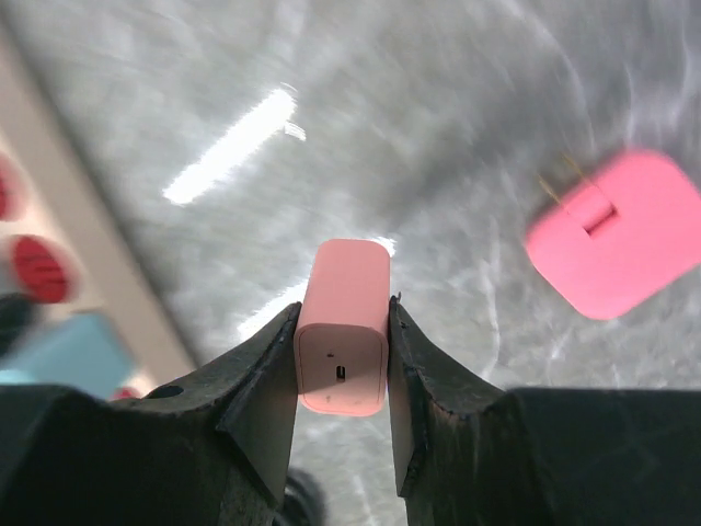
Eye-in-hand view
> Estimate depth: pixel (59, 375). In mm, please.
roughly 186 millimeters
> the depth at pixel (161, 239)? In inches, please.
roughly 8.9 inches
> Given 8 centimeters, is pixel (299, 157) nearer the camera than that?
no
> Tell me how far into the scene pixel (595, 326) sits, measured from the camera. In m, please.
roughly 0.216 meters
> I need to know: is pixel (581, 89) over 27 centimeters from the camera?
no
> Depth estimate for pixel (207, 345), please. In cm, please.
roughly 25.1 centimeters
